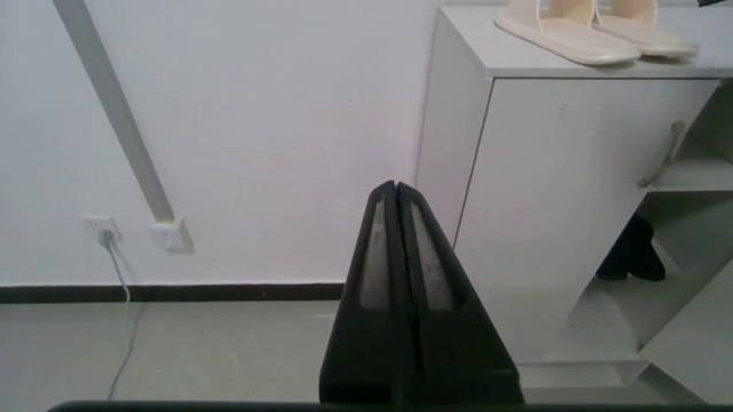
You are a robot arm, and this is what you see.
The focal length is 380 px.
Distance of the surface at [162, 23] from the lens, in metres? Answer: 0.647 metres
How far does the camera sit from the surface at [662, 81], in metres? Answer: 0.432 metres
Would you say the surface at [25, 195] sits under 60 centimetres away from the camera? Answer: no
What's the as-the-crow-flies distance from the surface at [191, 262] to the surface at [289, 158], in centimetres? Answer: 44.6 centimetres
